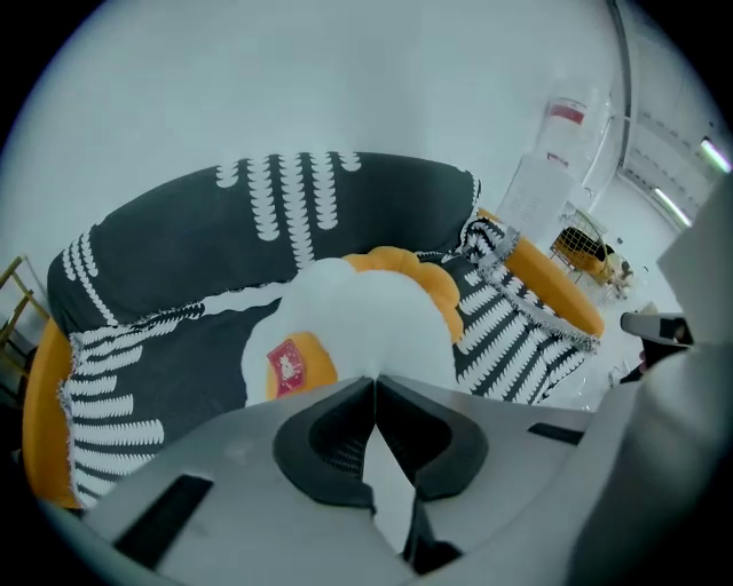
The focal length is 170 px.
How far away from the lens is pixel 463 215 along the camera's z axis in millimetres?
525

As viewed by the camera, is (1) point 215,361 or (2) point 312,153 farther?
(2) point 312,153

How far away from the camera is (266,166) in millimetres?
266

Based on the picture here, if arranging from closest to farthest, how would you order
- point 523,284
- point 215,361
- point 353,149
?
point 215,361 → point 353,149 → point 523,284

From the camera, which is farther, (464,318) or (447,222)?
(447,222)

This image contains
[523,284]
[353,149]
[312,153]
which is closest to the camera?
[312,153]

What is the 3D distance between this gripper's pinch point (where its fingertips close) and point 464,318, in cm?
36.0

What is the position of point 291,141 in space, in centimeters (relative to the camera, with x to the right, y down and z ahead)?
(-17.0, -32.8, 28.2)

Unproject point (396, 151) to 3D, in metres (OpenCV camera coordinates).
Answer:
(0.072, -0.383, 0.387)

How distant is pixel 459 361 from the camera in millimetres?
321

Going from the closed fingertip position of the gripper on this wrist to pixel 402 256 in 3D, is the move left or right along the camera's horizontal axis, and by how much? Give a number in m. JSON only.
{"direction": "right", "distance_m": 0.075}

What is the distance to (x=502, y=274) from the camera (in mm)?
490

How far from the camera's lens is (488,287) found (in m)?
0.469

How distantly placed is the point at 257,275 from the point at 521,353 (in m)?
0.688

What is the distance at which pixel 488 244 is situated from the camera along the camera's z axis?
0.516m

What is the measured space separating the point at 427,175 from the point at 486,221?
25.2cm

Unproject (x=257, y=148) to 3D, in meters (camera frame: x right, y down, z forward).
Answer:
(-0.238, -0.306, 0.260)

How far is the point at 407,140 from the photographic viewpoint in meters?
0.370

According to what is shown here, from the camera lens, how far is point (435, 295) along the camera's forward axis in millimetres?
364

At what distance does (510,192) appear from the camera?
0.643 metres

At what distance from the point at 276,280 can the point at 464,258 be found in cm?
60.6

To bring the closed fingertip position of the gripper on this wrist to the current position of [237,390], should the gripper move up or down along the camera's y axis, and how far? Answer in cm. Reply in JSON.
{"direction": "down", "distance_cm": 12.0}

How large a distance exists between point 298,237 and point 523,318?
645 mm

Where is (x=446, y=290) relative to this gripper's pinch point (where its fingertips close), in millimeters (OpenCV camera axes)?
(164, -60, 263)

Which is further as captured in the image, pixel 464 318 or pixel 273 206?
pixel 464 318

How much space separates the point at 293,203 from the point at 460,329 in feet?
1.390

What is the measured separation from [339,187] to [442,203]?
31.8 centimetres
